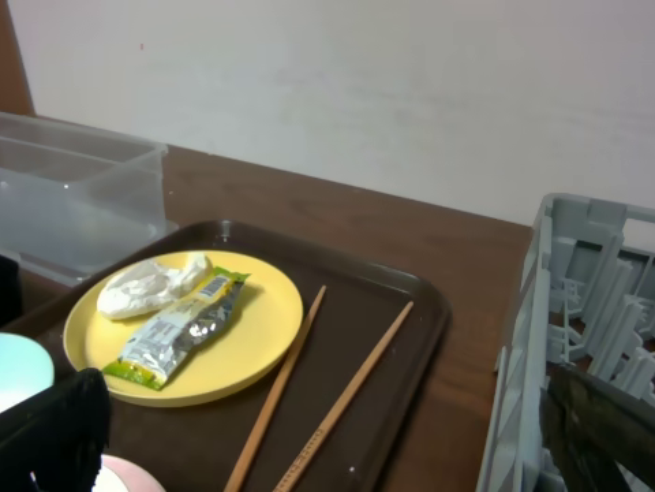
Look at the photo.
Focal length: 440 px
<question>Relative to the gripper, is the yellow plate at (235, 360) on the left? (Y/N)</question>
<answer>Y</answer>
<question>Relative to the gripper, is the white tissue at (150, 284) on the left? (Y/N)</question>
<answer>Y</answer>
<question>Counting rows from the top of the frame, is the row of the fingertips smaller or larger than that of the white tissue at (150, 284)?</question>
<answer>Larger</answer>
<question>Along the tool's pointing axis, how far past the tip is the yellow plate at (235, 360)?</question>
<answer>Around 7.6 inches</answer>
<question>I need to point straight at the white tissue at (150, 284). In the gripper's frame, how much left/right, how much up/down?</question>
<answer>Left 5.7 inches and down 4.6 inches</answer>
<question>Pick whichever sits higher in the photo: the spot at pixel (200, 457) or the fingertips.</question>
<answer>The fingertips</answer>
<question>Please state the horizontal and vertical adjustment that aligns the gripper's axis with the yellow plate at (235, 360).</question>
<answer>Left 2.5 inches and down 5.8 inches</answer>
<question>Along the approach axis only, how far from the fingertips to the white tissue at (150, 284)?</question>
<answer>Around 10.1 inches</answer>
